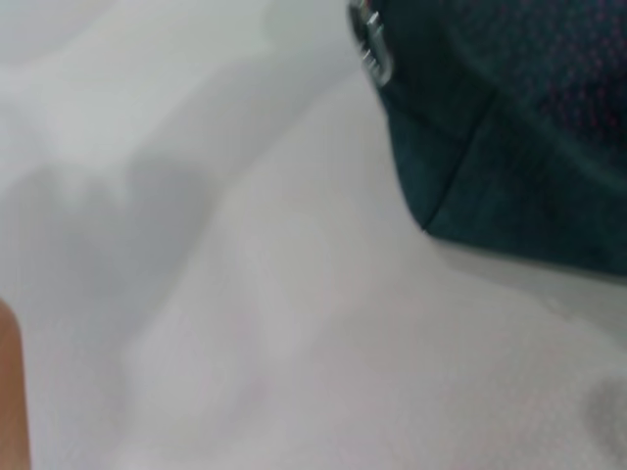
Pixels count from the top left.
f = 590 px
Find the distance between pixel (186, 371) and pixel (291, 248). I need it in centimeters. roughly 7.7 centimeters
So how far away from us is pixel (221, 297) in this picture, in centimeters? roughly 29.1 centimeters
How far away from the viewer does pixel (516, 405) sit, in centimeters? roughly 24.1 centimeters
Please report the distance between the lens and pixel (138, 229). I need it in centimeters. roughly 32.0 centimeters
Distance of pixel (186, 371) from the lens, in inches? roughly 10.9 inches
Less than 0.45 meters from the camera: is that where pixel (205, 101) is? yes
